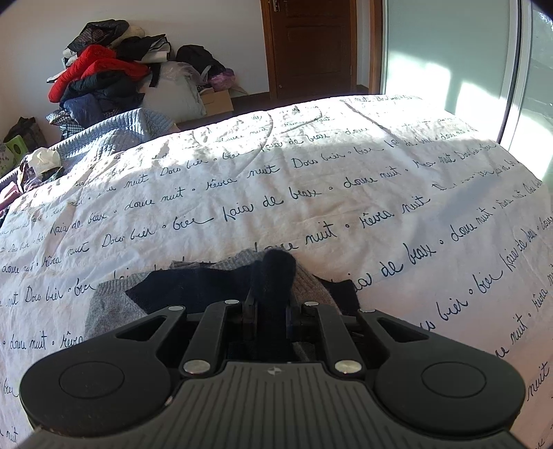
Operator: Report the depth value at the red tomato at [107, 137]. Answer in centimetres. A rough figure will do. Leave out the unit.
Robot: Not found.
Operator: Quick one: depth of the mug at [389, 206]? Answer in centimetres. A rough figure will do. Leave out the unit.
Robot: Not in frame.
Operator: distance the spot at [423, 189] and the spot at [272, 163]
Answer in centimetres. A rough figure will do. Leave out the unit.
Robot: 21
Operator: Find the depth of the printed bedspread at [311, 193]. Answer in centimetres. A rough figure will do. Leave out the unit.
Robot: 30
